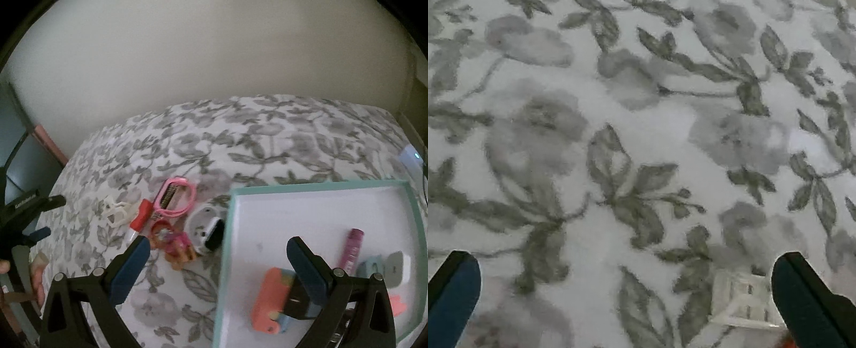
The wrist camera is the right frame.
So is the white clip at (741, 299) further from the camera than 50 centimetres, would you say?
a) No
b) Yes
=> a
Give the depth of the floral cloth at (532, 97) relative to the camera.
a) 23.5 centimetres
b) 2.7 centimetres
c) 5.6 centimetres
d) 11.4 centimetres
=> a
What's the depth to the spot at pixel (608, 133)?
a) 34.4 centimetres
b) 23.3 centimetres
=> b
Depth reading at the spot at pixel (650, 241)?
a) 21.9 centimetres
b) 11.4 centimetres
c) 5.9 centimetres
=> a
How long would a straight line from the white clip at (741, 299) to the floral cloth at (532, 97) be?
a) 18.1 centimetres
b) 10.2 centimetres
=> a
